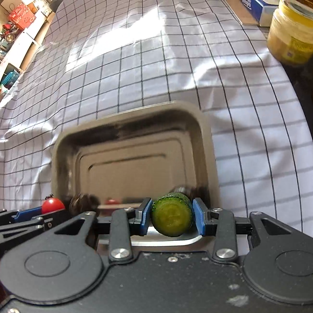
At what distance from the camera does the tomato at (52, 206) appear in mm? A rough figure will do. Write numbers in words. One hundred eighty-eight millimetres
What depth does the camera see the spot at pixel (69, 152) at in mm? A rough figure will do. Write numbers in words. Two hundred eighty-nine millimetres
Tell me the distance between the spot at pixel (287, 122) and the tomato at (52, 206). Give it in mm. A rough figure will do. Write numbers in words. Three hundred thirty-six millimetres
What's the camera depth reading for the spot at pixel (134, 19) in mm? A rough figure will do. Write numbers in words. Three hundred forty-six millimetres
